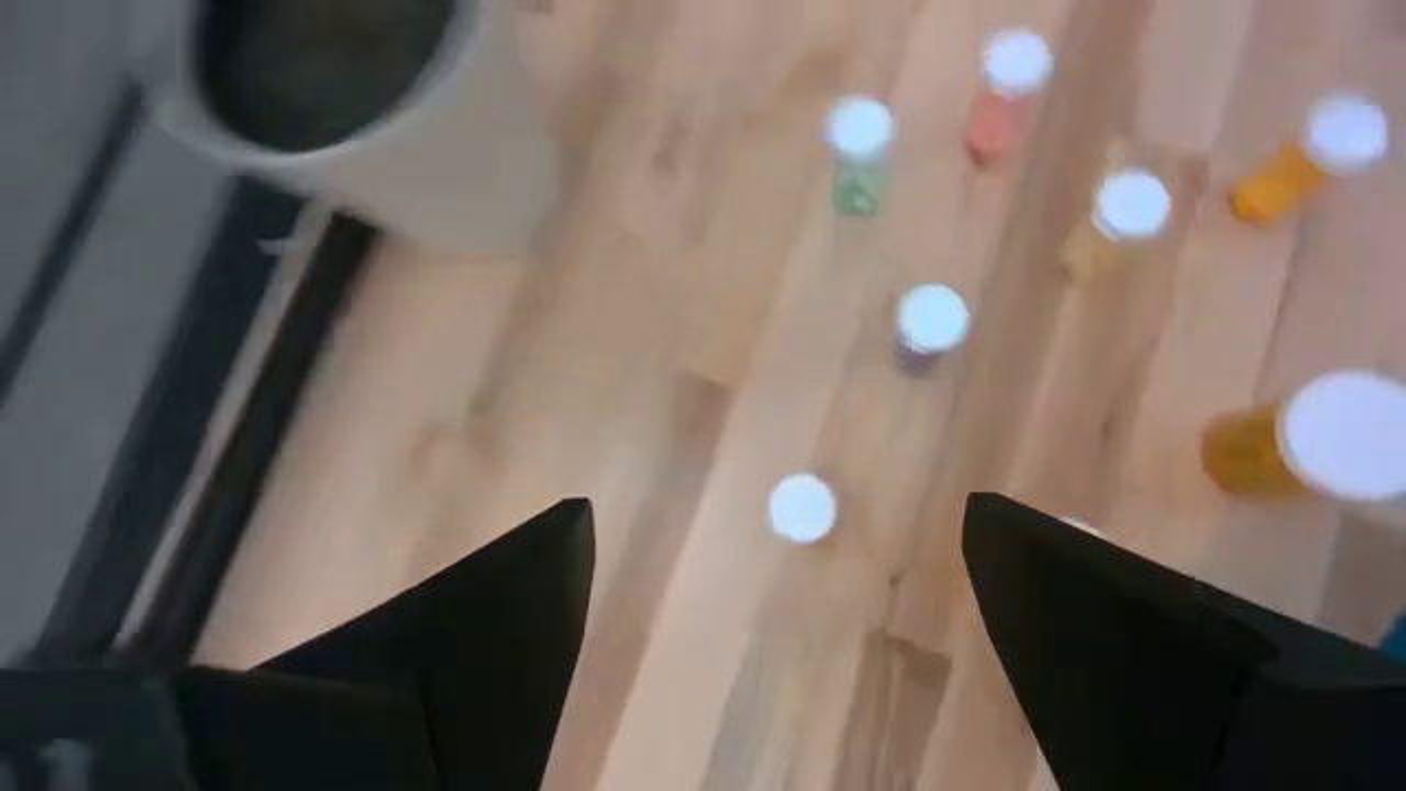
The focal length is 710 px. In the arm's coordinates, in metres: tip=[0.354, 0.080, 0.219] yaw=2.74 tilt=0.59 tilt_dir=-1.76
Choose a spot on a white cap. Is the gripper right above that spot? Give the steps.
White cap: at (802, 497)
Going straight down, the gripper lands at: (803, 555)
Error right in the image ≈ 0.002 m
Error up in the image ≈ 0.021 m
Image right, in the arm's axes = (cos(yaw), sin(yaw)) = (cos(2.74), sin(2.74)) = (-0.920, 0.391)
Image up, in the arm's axes = (-sin(yaw), cos(yaw)) = (-0.391, -0.920)
Move = error right * image right + error up * image up = 0.002 * (-0.920, 0.391) + 0.021 * (-0.391, -0.920) = (-0.010, -0.019) m
Goal = tip + move = (0.354, 0.080) + (-0.010, -0.019) = (0.344, 0.061) m
Distance to move = sqrt((-0.010)^2 + (-0.019)^2) = 0.021 m
Lined up (within 0.02 m)? 0.021 >= 0.02, so no
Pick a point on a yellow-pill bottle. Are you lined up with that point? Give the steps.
Yellow-pill bottle: at (1341, 146)
Going straight down, the gripper lands at: (803, 555)
Error right in the image ≈ 0.209 m
Error up in the image ≈ 0.151 m
Image right, in the arm's axes = (cos(yaw), sin(yaw)) = (cos(2.74), sin(2.74)) = (-0.920, 0.391)
Image up, in the arm's axes = (-sin(yaw), cos(yaw)) = (-0.391, -0.920)
Move = error right * image right + error up * image up = 0.209 * (-0.920, 0.391) + 0.151 * (-0.391, -0.920) = (-0.251, -0.057) m
Goal = tip + move = (0.354, 0.080) + (-0.251, -0.057) = (0.103, 0.023) m
Distance to move = sqrt((-0.251)^2 + (-0.057)^2) = 0.257 m
Lined up (within 0.02 m)? 0.257 >= 0.02, so no
